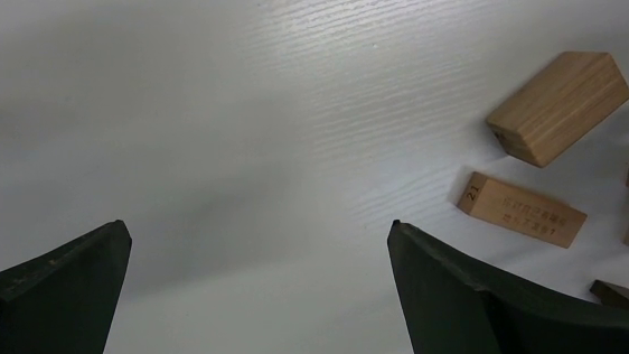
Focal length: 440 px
Operator: Which of the printed tan brick located at (520, 212) or the tan block located at (556, 108) would a wiper moving downward from the image's top border reach sooner?
Robot: The tan block
Operator: Hooking the printed tan brick located at (520, 212) and towing it rightward across the picture would take it which way, away from the centre or toward the centre?
Robot: Away from the centre
